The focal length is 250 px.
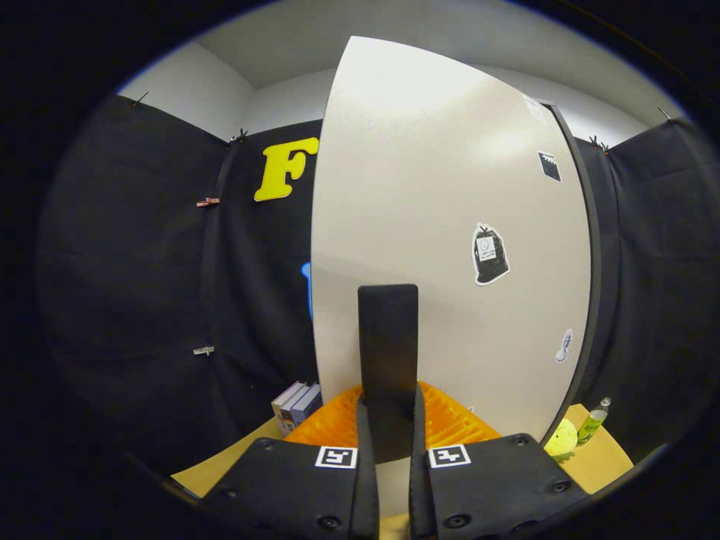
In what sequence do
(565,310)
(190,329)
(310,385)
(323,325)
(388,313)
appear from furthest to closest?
(190,329) → (310,385) → (565,310) → (323,325) → (388,313)

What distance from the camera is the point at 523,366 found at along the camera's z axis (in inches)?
7.93

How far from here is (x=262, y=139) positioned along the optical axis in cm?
89.5

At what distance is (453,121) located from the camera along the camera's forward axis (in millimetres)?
190

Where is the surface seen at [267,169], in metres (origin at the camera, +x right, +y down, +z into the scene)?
(-0.386, -0.460, 0.870)

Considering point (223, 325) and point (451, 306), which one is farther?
point (223, 325)

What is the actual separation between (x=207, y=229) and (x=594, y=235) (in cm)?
112.4

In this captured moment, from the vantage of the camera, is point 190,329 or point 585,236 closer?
point 585,236

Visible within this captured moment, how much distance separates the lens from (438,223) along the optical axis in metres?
0.187

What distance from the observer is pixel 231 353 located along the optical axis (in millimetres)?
810

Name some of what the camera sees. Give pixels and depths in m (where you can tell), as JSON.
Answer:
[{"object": "tall flat cabinet door", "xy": [425, 226], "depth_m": 0.185}, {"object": "yellow-green ball", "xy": [562, 440]}, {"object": "black upright handle", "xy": [388, 352], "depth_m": 0.128}, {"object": "green bottle", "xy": [592, 421]}, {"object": "tan wooden desk", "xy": [602, 457]}]

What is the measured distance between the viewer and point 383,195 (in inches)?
7.09

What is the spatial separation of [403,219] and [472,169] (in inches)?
3.68

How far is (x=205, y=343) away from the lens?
765mm

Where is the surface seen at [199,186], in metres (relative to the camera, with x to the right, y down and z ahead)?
(-0.660, -0.386, 0.784)

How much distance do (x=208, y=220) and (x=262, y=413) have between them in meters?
0.914

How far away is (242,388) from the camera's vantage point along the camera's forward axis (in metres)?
0.804

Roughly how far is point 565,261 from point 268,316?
84.6 cm
